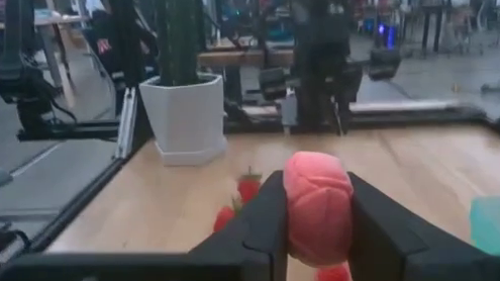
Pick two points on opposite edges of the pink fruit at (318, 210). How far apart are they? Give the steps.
Real size ≈ 3.3 cm
Endpoints: (318, 153), (318, 266)
Size in pixels = 266 - 153 = 113 px
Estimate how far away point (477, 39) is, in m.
4.40
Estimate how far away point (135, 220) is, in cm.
43.4
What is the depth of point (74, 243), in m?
0.40
